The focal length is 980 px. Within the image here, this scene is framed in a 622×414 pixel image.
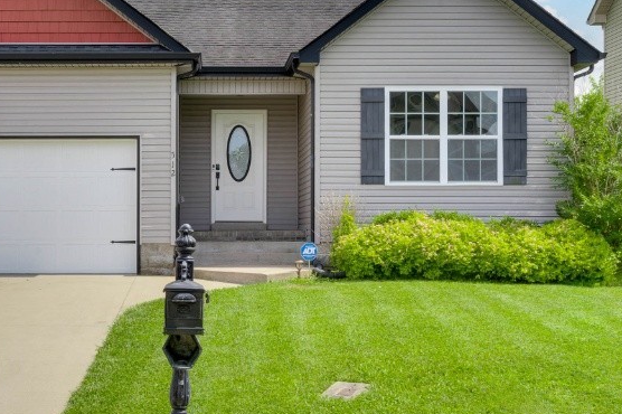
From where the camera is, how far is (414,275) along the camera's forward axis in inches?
554

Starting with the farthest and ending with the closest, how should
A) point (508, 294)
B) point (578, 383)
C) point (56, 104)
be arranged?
point (56, 104)
point (508, 294)
point (578, 383)

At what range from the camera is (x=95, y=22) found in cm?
1562

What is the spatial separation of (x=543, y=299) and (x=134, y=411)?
242 inches

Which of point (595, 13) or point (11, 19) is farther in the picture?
point (595, 13)

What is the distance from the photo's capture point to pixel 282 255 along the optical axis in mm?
16266

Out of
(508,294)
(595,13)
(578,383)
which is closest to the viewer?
(578,383)

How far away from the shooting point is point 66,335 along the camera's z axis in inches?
409

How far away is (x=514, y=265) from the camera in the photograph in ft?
45.3

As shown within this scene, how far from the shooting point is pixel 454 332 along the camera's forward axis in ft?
32.7

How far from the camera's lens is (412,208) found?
16028mm

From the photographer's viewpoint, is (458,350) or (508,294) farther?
(508,294)

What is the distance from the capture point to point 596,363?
9.00 meters

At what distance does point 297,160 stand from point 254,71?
7.21 feet

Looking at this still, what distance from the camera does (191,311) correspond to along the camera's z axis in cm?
515

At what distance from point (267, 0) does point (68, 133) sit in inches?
243

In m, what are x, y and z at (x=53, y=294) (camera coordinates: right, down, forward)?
(-3.46, 1.18, 12.92)

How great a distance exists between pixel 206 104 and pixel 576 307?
8.71 m

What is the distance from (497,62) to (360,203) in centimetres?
312

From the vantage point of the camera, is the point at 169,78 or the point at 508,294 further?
the point at 169,78

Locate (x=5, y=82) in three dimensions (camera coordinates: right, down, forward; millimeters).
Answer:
(-4835, -1983, 15205)

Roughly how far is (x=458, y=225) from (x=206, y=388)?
7173mm

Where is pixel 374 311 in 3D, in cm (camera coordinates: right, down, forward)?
(69, 116, 1099)
